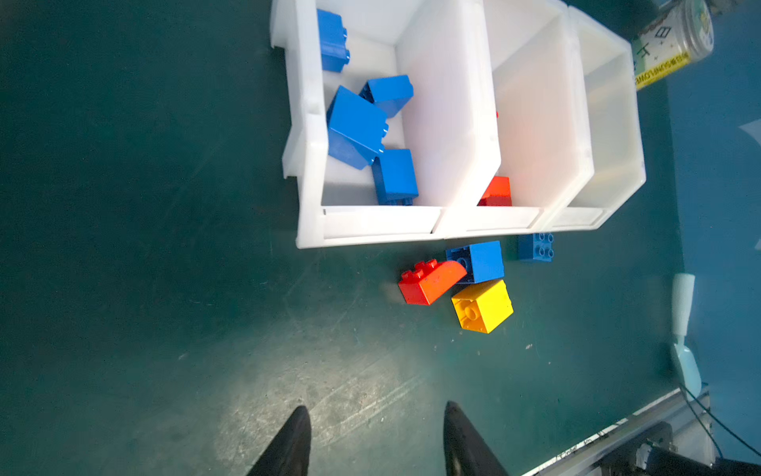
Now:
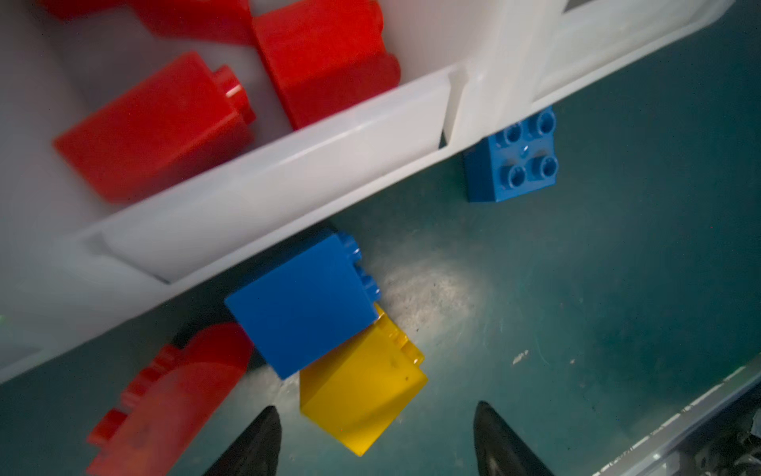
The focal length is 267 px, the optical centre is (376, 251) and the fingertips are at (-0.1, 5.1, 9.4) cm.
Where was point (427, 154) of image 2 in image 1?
[522, 228]
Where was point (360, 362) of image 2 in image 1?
[497, 290]
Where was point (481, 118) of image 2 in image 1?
[543, 223]
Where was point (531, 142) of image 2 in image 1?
[546, 242]
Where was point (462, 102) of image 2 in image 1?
[539, 218]
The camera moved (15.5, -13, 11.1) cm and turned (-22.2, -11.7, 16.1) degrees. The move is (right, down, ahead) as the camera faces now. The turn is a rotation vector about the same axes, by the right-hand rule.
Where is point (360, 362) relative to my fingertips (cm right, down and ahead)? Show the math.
Match in image 1: (497, 290)
Lens distortion: small
Without the rotation = (497, 290) rotated by (22.2, 11.7, -16.1) degrees = (570, 133)
Parallax in y = 133 − 362 = -229 px
Pixels from centre = 133 − 251 = -118 px
Depth = (focal length × move down − pixels from centre × move ahead) / parallax = (267 × (-13) − (-118) × 11.1) / (-229) = (-3471 − (-1309.8)) / (-229) = -2161.2 / (-229) = 9.4 cm
Right of the camera ≈ -0.6 cm
Down from the camera ≈ 3.6 cm
From the fingertips = (right, down, depth) − fingertips = (-0.6, 3.6, 9.4) − (-0.1, 5.1, 9.4) = (-0.5, -1.5, 0.0) cm
If I closed now, would that point be between the fingertips? maybe
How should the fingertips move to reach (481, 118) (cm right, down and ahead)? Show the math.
Match in image 1: (543, 223)
Lens distortion: small
Without the rotation = (543, 223) rotated by (22.2, 11.7, -16.1) degrees = (637, 14)
Parallax in x = 637 − 481 = 156 px
Pixels from centre = 637 − 376 = 261 px
Depth = (focal length × move right − pixels from centre × move ahead) / parallax = (267 × 15.5 − 261 × 11.1) / 156 = (4138.5 − 2897.1) / 156 = 1241.4 / 156 = 8.0 cm
Right of the camera ≈ 3.1 cm
Down from the camera ≈ -3.7 cm
From the fingertips = (right, down, depth) − fingertips = (3.1, -3.7, 8.0) − (-0.1, 5.1, 9.4) = (3.2, -8.8, -1.4) cm
If I closed now, would that point be between the fingertips? no
